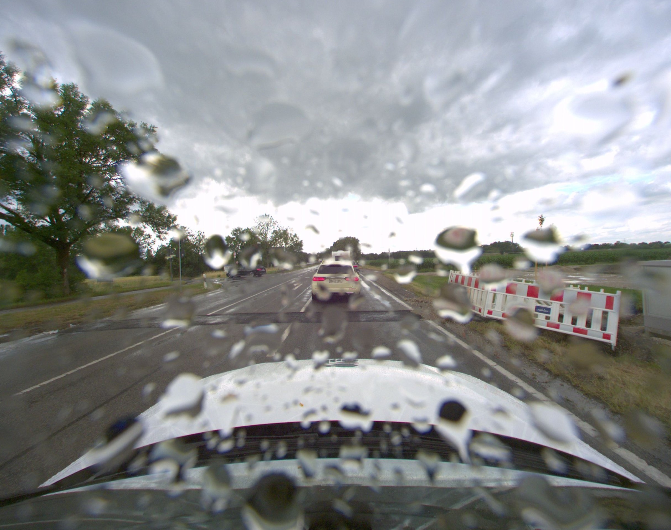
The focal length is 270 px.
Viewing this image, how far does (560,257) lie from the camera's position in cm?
4209

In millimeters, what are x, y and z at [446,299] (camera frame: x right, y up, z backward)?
(3544, -1075, -8642)

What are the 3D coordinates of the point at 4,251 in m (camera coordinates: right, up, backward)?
(-62.85, 2.60, -50.20)

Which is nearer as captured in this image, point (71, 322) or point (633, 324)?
point (71, 322)

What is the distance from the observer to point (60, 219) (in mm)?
14252

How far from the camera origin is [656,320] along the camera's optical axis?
7.77 meters

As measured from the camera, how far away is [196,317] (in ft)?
25.3

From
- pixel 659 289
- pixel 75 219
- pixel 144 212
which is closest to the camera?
pixel 659 289

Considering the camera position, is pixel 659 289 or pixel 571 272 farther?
pixel 571 272

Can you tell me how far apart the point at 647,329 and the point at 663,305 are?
32.7 inches

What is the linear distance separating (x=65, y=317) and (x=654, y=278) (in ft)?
61.3

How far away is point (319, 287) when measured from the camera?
9305 mm

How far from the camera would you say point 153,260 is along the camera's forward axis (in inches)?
2519

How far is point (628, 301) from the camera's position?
1028 centimetres

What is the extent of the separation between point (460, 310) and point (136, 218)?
69.0 ft

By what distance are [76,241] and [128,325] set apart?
1503 centimetres

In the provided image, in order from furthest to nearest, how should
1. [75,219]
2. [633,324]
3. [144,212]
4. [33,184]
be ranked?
[144,212], [75,219], [33,184], [633,324]

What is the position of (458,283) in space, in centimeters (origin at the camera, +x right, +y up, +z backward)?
(362, -53, -795)

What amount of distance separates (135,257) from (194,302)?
5922cm

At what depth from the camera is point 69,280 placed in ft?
54.4

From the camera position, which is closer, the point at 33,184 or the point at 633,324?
the point at 633,324

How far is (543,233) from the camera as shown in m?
13.4

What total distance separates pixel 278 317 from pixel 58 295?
16589 millimetres
